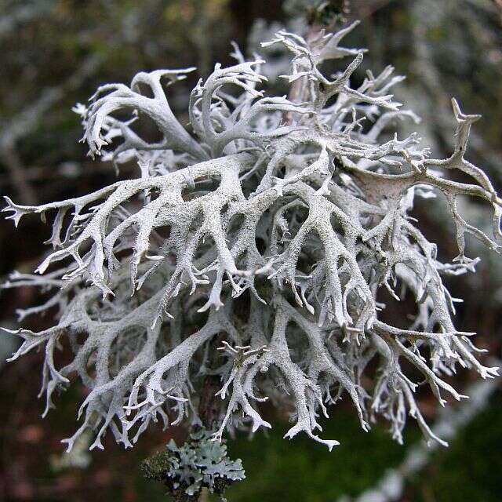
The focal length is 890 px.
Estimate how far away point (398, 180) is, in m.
0.173
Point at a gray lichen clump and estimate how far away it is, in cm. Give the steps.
Pixel: (194, 467)
Edges: (141, 469), (241, 465)
Span in pixels = sqrt((241 - 141)^2 + (469 - 465)^2) = 100 px
Physical span ≈ 1.9 cm
Depth = focal length * physical span / span in pixels = 890 * 1.9 / 100 = 16.9 cm
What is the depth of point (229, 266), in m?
0.156
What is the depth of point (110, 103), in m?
0.176
